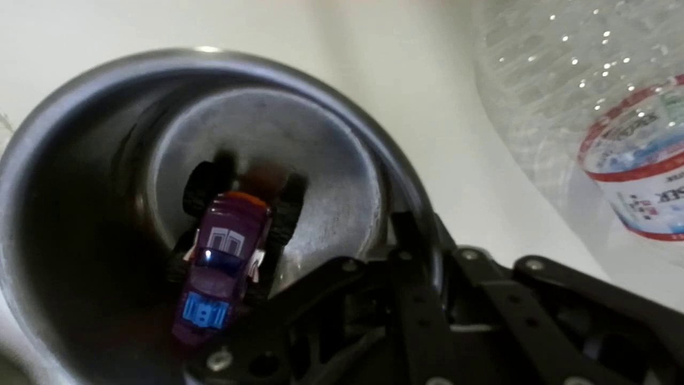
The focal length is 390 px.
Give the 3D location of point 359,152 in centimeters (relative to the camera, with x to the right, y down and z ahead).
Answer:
(0.8, -2.0, 18.7)

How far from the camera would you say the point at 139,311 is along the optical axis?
175 millimetres

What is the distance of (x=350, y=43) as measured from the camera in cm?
18.4

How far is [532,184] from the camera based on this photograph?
0.21 meters

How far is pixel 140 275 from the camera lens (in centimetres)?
18.4

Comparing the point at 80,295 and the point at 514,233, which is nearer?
the point at 80,295

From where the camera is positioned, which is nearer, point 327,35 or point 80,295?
point 80,295

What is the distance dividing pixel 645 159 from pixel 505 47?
68 millimetres

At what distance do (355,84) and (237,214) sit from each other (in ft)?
0.27

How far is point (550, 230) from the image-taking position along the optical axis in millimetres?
216

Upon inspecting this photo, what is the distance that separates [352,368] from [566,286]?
0.07 meters

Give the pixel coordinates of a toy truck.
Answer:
(218,267)

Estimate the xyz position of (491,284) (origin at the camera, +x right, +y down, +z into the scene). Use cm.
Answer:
(3.9, 2.4, 10.3)

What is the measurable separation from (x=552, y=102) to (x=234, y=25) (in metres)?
0.14

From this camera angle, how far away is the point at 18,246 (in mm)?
133

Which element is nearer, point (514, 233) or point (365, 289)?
point (365, 289)

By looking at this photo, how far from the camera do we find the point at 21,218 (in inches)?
5.19

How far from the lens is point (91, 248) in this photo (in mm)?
163
